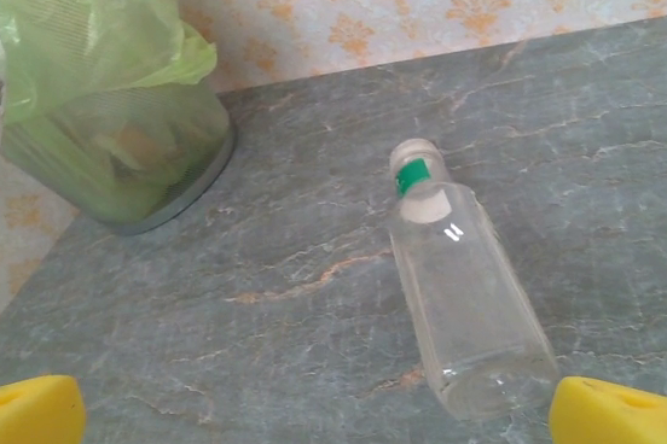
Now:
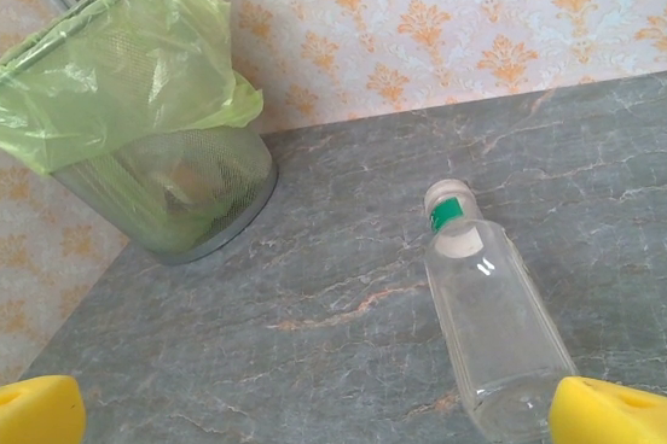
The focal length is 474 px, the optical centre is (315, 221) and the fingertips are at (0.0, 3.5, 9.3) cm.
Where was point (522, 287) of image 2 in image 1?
[492, 254]
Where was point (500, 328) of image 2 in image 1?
[469, 299]
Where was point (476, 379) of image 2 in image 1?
[443, 356]
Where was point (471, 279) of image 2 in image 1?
[439, 245]
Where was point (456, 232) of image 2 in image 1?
[422, 195]
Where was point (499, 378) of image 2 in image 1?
[469, 355]
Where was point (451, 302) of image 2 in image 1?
[417, 270]
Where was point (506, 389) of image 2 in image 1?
[476, 368]
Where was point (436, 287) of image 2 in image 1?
[401, 255]
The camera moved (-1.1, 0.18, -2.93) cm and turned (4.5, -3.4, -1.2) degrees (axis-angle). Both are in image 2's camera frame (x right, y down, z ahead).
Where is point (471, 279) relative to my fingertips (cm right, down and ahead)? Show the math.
Match in image 1: (439, 245)
Lens distortion: small
Corrected for the turn = (439, 245) rotated by (-4.5, 3.4, 1.2) degrees = (470, 286)
Disparity in y = 286 - 279 = 7 px, too small to triangulate
Depth ~ 29.4 cm
Right of the camera = (x - centre x) * depth / focal length = (471 - 315) * 29.4 / 474 = 9.7 cm
Down from the camera = (y - centre y) * depth / focal length = (279 - 221) * 29.4 / 474 = 3.6 cm
Offset = (right, down, depth) - fingertips = (9.7, 3.6, 29.4) - (0.0, 3.5, 9.3) = (9.7, 0.1, 20.1) cm
Between the fingers? no
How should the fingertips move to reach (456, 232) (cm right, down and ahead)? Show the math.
Match in image 1: (422, 195)
Lens distortion: small
Corrected for the turn = (422, 195) rotated by (-4.5, 3.4, 1.2) degrees = (452, 235)
Disparity in x = 452 - 456 = -4 px, too small to triangulate
Depth ~ 33.0 cm
Right of the camera = (x - centre x) * depth / focal length = (456 - 315) * 33.0 / 474 = 9.8 cm
Down from the camera = (y - centre y) * depth / focal length = (232 - 221) * 33.0 / 474 = 0.8 cm
Offset = (right, down, depth) - fingertips = (9.8, 0.8, 33.0) - (0.0, 3.5, 9.3) = (9.8, -2.7, 23.7) cm
Between the fingers? no
